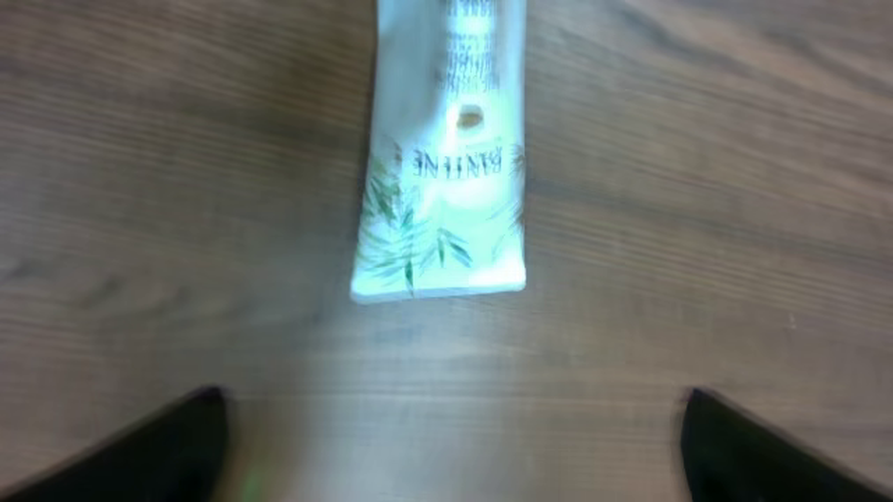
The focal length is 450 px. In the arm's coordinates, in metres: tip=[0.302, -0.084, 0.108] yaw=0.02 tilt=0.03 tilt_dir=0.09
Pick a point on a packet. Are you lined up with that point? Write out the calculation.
Packet: at (441, 223)
Going straight down, the gripper lands at: (440, 245)
Offset right in the image ≈ 0.001 m
Offset up in the image ≈ 0.009 m
Image right, in the arm's axes = (cos(yaw), sin(yaw)) = (cos(0.02), sin(0.02)) = (1.000, 0.020)
Image up, in the arm's axes = (-sin(yaw), cos(yaw)) = (-0.020, 1.000)
Move = offset right · image right + offset up · image up = 0.001 · (1.000, 0.020) + 0.009 · (-0.020, 1.000) = (0.001, 0.009) m
Target = tip + move = (0.302, -0.084) + (0.001, 0.009) = (0.303, -0.075) m
Length of the move = √(0.001² + 0.009²) = 0.009 m
Lined up (within 0.02 m)? 0.009 < 0.02, so yes
